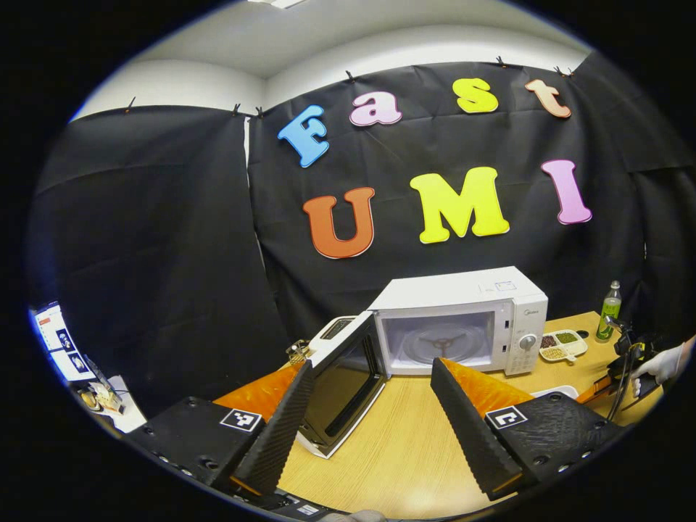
Nearer to camera: the spot at (440,333), or the white microwave at pixel (460,293)?

The nearer one is the white microwave at pixel (460,293).

Is the camera more than 40 cm away from the turntable at pixel (441,341)?

yes

What's the camera depth reading for the spot at (450,228)?

The depth is 76.0 cm.

From where the camera stands, is the spot at (320,395) or the spot at (330,302) closer?

The spot at (320,395), I think.

Kindly provide the distance between the turntable at pixel (441,341) and the white microwave at pixel (460,293).

They're about 20.3 cm apart.

